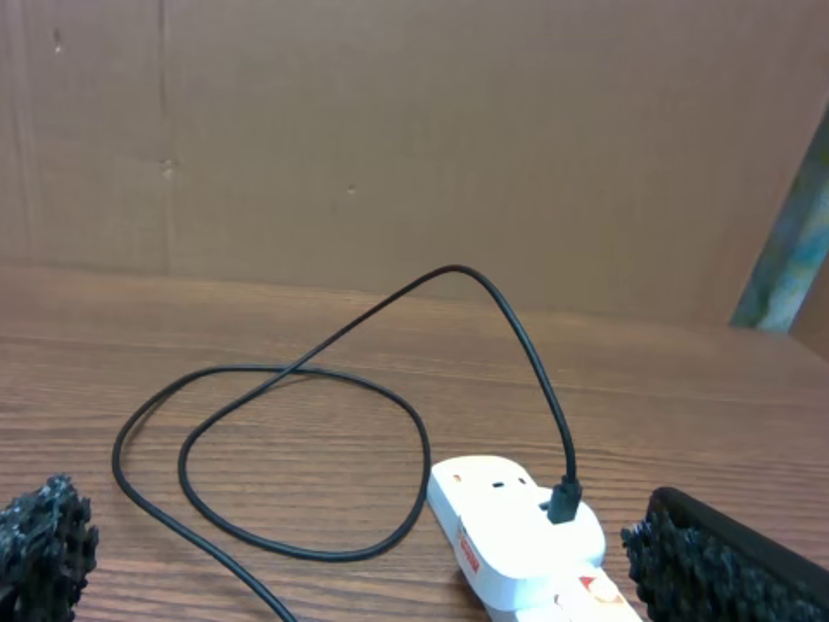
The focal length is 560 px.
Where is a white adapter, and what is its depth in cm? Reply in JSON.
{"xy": [529, 558], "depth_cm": 25.6}
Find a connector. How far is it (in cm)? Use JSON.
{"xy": [569, 491], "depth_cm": 26.2}
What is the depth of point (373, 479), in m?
0.366
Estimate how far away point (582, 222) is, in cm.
61.9
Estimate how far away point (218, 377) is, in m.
0.451
